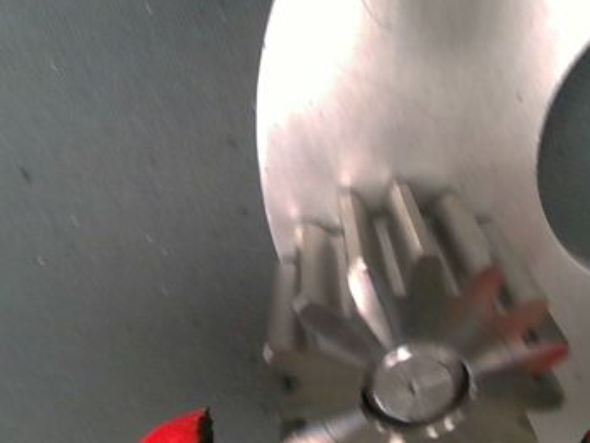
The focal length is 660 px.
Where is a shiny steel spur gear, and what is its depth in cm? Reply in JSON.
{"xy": [416, 342], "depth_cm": 9.1}
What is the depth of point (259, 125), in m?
0.10
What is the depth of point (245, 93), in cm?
10.5
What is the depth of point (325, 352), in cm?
9.1
